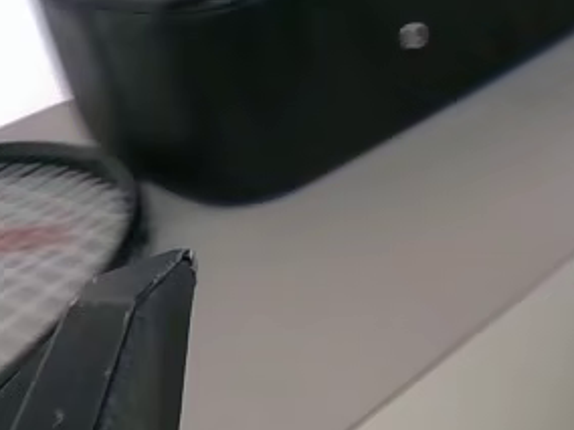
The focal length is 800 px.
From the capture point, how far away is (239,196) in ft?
1.231

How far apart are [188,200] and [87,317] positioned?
31.9 centimetres

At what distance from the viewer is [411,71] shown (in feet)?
1.327

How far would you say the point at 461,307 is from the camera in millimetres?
265

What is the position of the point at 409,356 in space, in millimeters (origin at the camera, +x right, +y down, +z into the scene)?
(39, 45, 249)

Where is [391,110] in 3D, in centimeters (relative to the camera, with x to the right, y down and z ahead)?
(5.3, -5.3, 40.2)

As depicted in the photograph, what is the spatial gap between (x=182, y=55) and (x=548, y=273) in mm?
179

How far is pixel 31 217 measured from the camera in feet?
1.284

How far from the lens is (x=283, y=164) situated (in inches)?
14.68

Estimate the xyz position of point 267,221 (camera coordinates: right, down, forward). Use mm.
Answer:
(-8, 3, 366)

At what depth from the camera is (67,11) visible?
390 mm

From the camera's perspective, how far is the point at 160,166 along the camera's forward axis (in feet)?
1.295

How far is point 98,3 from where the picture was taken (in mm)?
370

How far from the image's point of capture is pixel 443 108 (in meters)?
0.430
